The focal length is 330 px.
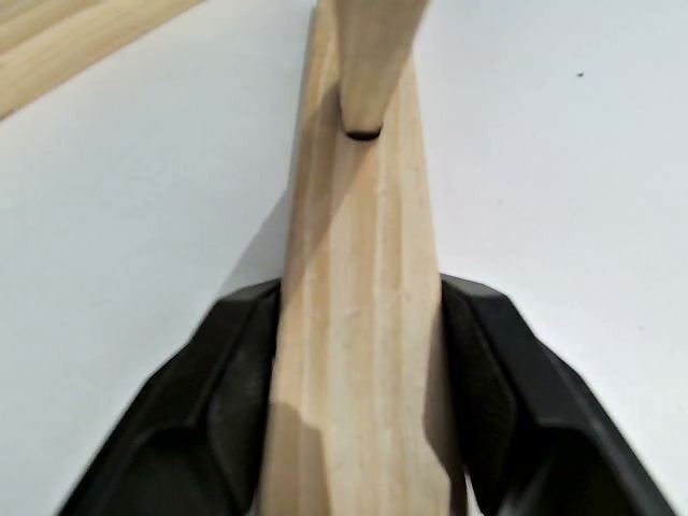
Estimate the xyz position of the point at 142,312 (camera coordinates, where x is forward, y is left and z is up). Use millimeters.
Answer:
(92, 58, -11)

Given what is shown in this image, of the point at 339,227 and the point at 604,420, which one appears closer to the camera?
the point at 604,420

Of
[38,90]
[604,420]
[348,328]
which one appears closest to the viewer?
[604,420]

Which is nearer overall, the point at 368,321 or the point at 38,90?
the point at 368,321

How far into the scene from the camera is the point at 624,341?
0.088 metres

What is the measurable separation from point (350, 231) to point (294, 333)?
31mm

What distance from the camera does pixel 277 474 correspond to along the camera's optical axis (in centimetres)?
6.4

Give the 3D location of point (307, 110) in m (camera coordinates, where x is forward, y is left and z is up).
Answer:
(0.110, 0.014, 0.055)

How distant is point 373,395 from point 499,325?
2.9 centimetres

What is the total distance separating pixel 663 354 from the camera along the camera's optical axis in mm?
87

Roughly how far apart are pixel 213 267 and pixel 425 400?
7.0cm

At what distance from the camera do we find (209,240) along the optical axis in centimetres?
10.3

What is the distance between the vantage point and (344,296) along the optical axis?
78mm

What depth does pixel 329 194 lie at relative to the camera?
9.3cm

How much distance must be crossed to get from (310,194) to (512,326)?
2.45 inches

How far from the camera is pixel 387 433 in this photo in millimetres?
66

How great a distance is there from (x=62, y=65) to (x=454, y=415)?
7.70 inches

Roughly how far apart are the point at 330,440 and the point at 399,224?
5.5 cm

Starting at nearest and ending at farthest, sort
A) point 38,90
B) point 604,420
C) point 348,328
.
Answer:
point 604,420 → point 348,328 → point 38,90

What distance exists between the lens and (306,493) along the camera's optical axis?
62 millimetres

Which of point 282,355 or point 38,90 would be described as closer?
point 282,355

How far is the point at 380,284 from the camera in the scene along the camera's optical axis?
7.9cm

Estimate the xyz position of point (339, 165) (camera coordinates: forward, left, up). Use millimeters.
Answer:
(97, 3, 32)
